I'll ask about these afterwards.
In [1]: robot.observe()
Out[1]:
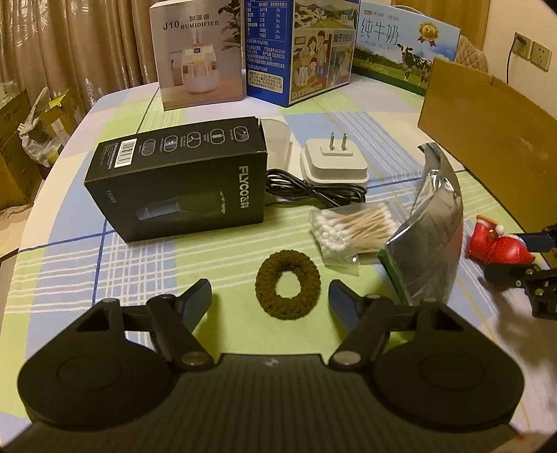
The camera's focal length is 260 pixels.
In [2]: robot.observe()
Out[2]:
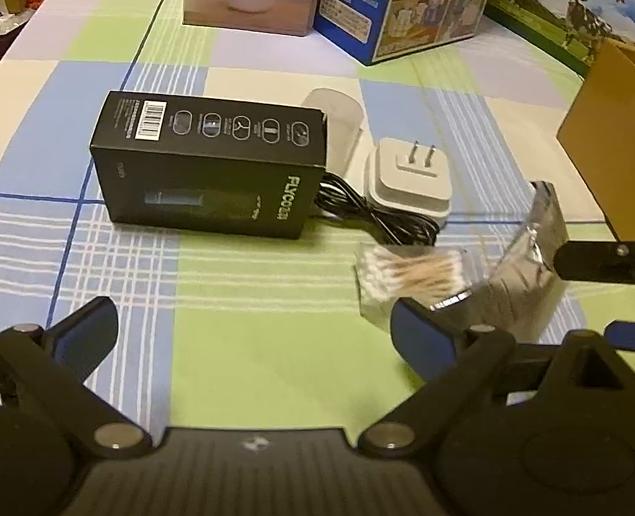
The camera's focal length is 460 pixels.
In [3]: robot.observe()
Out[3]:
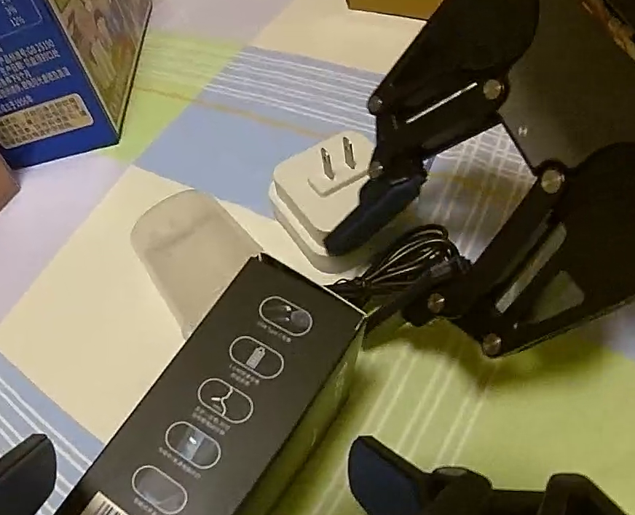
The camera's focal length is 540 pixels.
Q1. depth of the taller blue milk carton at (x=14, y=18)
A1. roughly 26.3 centimeters

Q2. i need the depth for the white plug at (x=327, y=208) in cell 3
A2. roughly 25.5 centimeters

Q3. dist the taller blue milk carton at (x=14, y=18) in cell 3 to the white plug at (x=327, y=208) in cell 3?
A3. roughly 21.4 centimeters

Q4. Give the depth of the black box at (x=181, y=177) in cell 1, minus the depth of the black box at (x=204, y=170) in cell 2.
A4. -7.6 centimeters

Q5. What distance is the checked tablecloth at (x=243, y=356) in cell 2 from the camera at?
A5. roughly 25.0 centimeters

